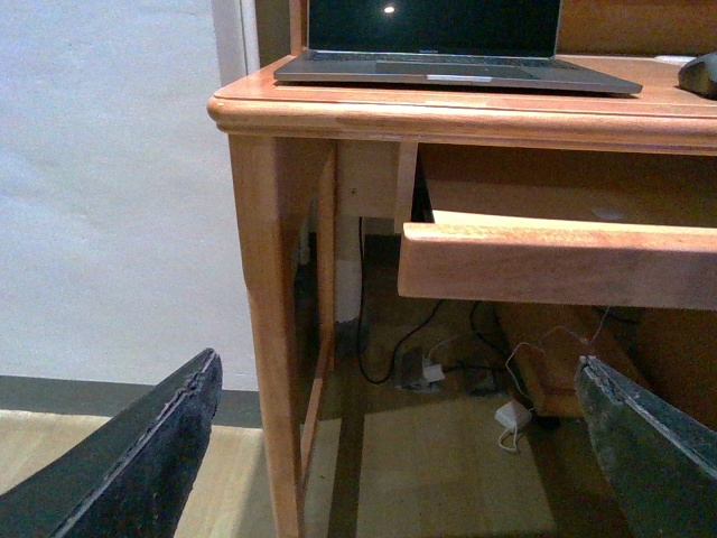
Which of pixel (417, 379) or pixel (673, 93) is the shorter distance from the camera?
pixel (673, 93)

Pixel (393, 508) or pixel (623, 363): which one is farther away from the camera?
pixel (623, 363)

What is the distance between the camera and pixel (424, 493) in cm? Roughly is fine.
around 87 centimeters

